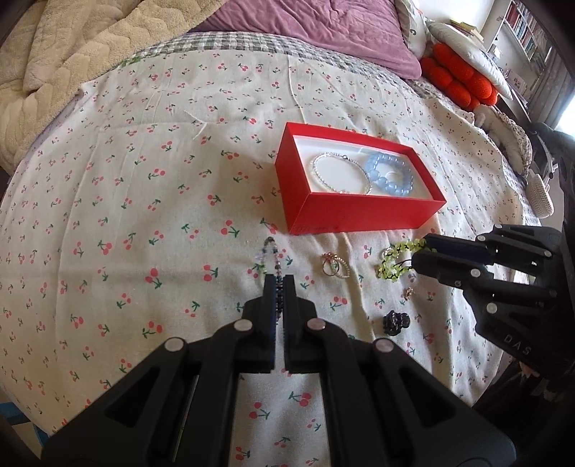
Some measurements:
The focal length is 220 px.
* **the cherry-print sheet seen at x=143, y=179 z distance from camera:** 18.9 cm
* **camera range to the spot at pixel x=373, y=174:** 20.8 cm
* **viewer distance to the red box seen at x=354, y=215:** 18.6 cm
* **measured distance the cherry-print sheet seen at x=143, y=179 to the red box seen at x=354, y=215:** 20.5 cm
